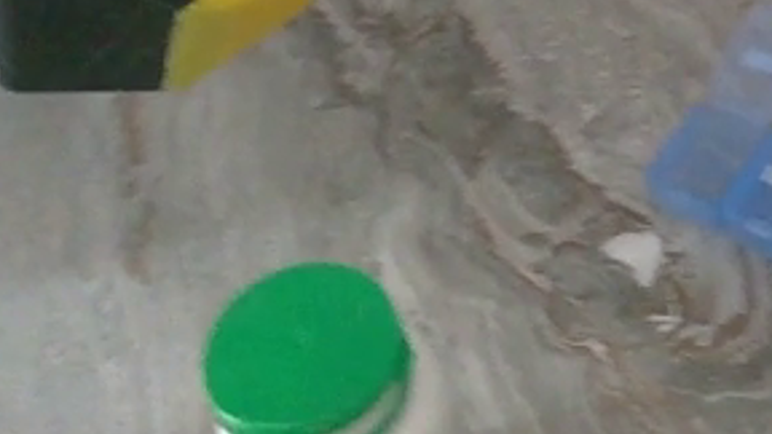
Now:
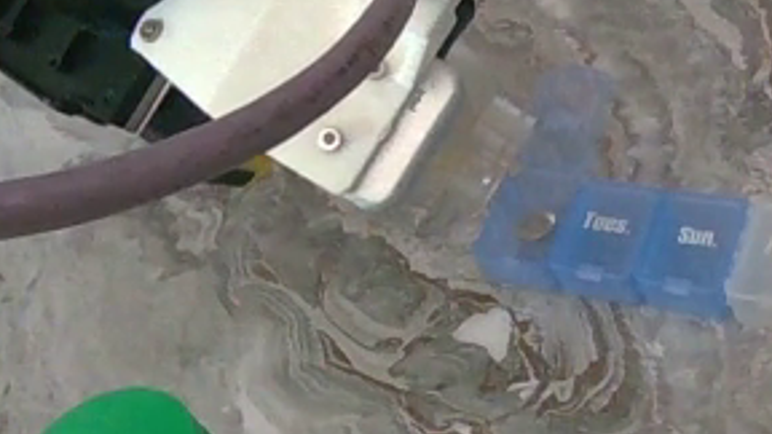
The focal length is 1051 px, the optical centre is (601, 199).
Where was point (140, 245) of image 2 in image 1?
[305, 66]
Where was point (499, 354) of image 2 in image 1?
[645, 280]
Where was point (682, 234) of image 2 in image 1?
out of view
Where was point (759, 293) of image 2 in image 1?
out of view
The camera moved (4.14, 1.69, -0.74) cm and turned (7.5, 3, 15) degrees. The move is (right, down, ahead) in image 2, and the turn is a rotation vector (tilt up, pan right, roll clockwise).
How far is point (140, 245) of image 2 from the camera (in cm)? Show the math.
In image 1: (305, 66)
Lens distortion: small
Without the rotation = (305, 66) rotated by (-7.5, -3, -15) degrees = (239, 291)
Parallax in x = 239 - 140 = 99 px
Pixels from centre = 239 - 601 = -362 px
Depth = (focal length * move right - pixels from centre * move ahead) / parallax = (1051 * 4.14 - (-362) * (-0.74)) / 99 = (4351.14 - 267.88) / 99 = 4083.26 / 99 = 41.2 cm
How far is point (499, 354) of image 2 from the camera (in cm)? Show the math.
In image 1: (645, 280)
Lens distortion: small
Without the rotation = (645, 280) rotated by (-7.5, -3, -15) degrees = (629, 412)
Parallax in x = 629 - 499 = 130 px
Pixels from centre = 629 - 601 = 28 px
Depth = (focal length * move right - pixels from centre * move ahead) / parallax = (1051 * 4.14 - 28 * (-0.74)) / 130 = (4351.14 - (-20.72)) / 130 = 4371.86 / 130 = 33.6 cm
